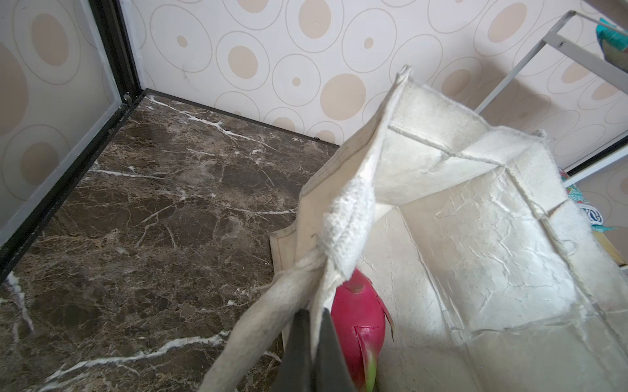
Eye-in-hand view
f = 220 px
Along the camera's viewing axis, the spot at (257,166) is 43.1 centimetres out.
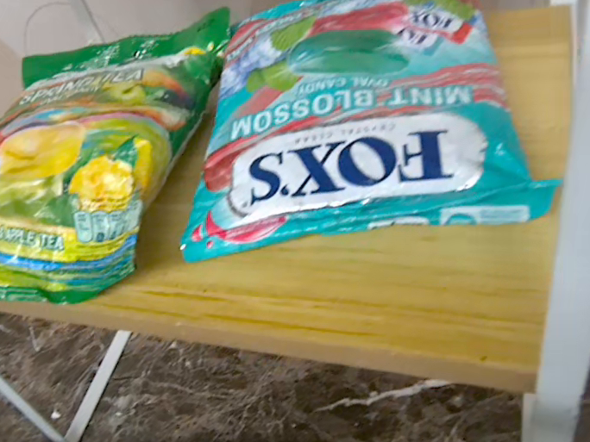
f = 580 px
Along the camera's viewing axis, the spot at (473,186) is 20.8 centimetres out.
